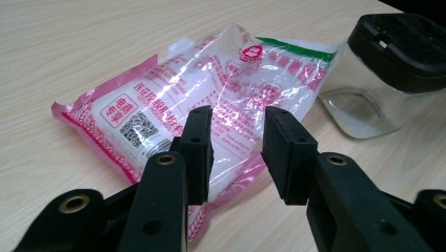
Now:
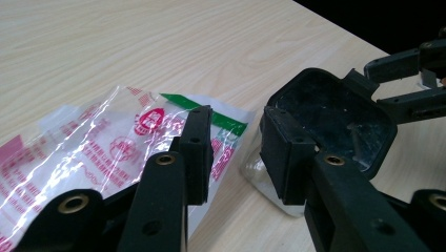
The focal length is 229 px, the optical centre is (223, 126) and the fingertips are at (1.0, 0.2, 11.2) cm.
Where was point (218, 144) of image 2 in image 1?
[311, 67]
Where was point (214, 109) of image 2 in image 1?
[303, 46]
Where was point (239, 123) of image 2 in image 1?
[327, 54]
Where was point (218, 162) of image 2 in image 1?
[312, 80]
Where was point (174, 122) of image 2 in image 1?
[271, 54]
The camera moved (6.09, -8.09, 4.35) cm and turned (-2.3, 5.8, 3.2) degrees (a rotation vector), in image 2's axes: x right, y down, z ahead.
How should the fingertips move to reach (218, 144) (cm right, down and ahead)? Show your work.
In image 1: (311, 67)
Lens distortion: small
With the camera's turn undone = (311, 67) rotated by (2.3, -5.8, -3.2) degrees = (283, 55)
Parallax in y = 55 - 144 = -89 px
Pixels from centre = 55 - 126 = -71 px
Depth = (focal length · move down - pixels from centre · move ahead) / parallax = (229 · (-8.09) - (-71) · 4.35) / (-89) = (-1852.61 - (-308.85)) / (-89) = -1543.76 / (-89) = 17.3 cm
Right of the camera = (x - centre x) · depth / focal length = (218 - 223) · 17.3 / 229 = -0.4 cm
Down from the camera = (y - centre y) · depth / focal length = (144 - 126) · 17.3 / 229 = 1.4 cm
From the fingertips = (right, down, depth) - fingertips = (-0.4, 1.4, 17.3) - (1.0, 0.2, 11.2) = (-1.4, 1.2, 6.1) cm
Between the fingers? no
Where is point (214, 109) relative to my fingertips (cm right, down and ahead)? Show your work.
In image 1: (303, 46)
Lens distortion: small
With the camera's turn undone = (303, 46) rotated by (2.3, -5.8, -3.2) degrees = (274, 34)
Parallax in y = 34 - 109 = -75 px
Pixels from centre = 34 - 126 = -92 px
Depth = (focal length · move down - pixels from centre · move ahead) / parallax = (229 · (-8.09) - (-92) · 4.35) / (-75) = (-1852.61 - (-400.2)) / (-75) = -1452.41 / (-75) = 19.4 cm
Right of the camera = (x - centre x) · depth / focal length = (214 - 223) · 19.4 / 229 = -0.8 cm
Down from the camera = (y - centre y) · depth / focal length = (109 - 126) · 19.4 / 229 = -1.4 cm
From the fingertips = (right, down, depth) - fingertips = (-0.8, -1.4, 19.4) - (1.0, 0.2, 11.2) = (-1.8, -1.6, 8.2) cm
Between the fingers? no
